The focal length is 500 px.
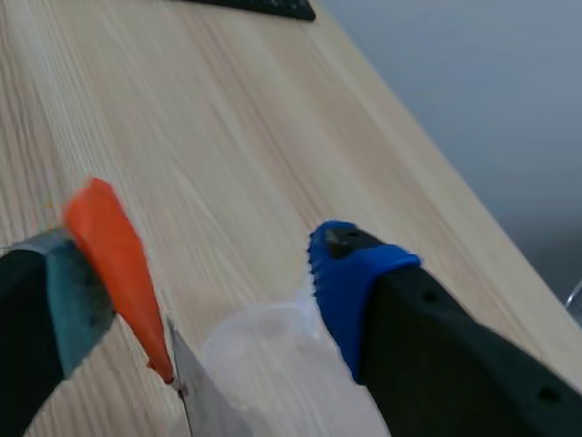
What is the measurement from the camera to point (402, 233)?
42.9 cm

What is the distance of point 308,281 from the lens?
34.7 centimetres

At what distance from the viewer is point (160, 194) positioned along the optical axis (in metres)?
0.33

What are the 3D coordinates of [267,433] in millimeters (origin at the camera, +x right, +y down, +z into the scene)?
(-13, 115, 263)

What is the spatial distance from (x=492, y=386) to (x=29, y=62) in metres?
0.38

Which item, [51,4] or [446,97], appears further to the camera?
[446,97]

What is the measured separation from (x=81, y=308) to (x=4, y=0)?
36.3 centimetres

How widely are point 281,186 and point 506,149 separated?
21.67 inches

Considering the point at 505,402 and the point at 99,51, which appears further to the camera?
the point at 99,51

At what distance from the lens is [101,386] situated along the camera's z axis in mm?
240

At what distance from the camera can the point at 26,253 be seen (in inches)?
4.28

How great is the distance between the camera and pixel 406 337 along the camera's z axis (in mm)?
103

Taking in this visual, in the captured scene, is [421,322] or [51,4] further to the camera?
[51,4]

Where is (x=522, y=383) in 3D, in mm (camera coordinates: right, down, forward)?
(36, 25, 78)

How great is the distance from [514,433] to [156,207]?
11.09 inches

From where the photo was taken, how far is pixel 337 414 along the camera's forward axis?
29.2 cm

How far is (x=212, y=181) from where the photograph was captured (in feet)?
1.19

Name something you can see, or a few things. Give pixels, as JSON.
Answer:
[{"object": "orange handle", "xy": [113, 258]}, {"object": "clear cup", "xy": [295, 433]}]
